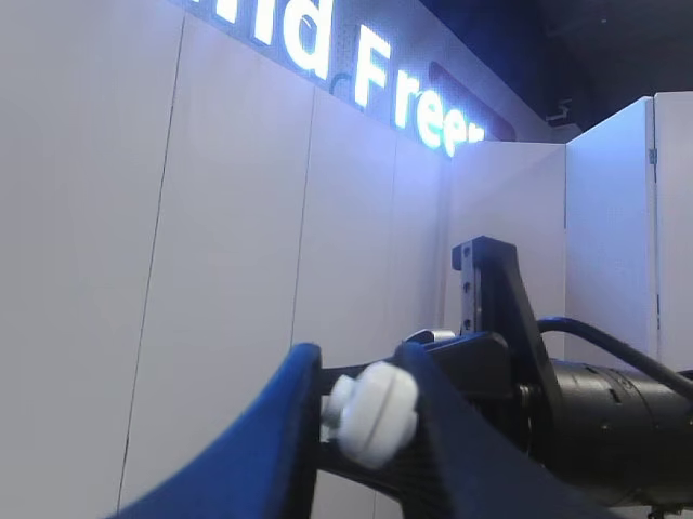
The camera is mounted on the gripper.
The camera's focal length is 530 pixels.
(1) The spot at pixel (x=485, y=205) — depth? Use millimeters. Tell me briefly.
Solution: The spot at pixel (x=485, y=205) appears at a camera distance of 1966 millimeters.
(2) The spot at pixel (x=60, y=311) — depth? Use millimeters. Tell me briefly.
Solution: The spot at pixel (x=60, y=311) appears at a camera distance of 985 millimeters.
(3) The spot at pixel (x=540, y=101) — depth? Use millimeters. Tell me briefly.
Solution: The spot at pixel (x=540, y=101) appears at a camera distance of 3887 millimeters.
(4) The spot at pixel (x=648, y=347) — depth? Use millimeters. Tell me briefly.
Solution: The spot at pixel (x=648, y=347) appears at a camera distance of 1485 millimeters.
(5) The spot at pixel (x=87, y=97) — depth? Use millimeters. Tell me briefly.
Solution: The spot at pixel (x=87, y=97) appears at a camera distance of 1060 millimeters.
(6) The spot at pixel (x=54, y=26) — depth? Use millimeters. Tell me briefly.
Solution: The spot at pixel (x=54, y=26) appears at a camera distance of 1024 millimeters.
